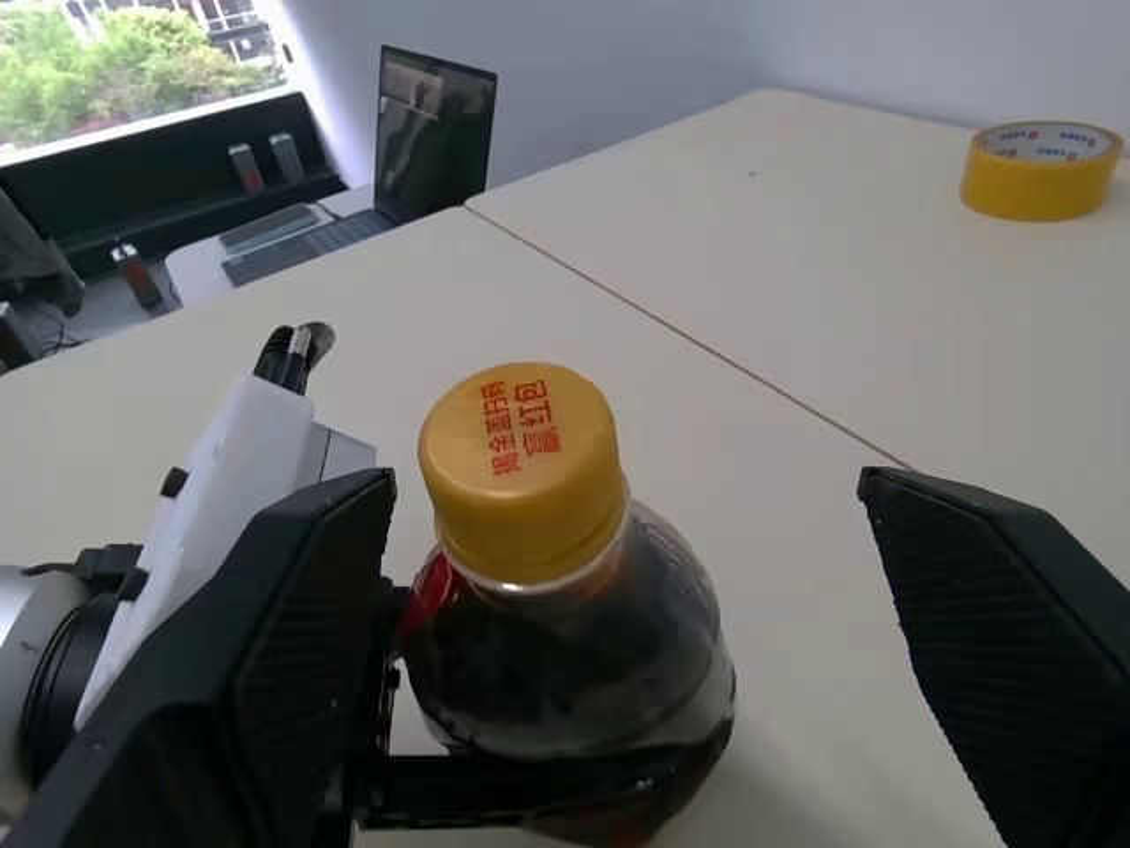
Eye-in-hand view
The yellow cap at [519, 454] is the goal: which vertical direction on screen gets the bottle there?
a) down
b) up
b
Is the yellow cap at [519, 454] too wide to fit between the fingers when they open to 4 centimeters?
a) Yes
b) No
b
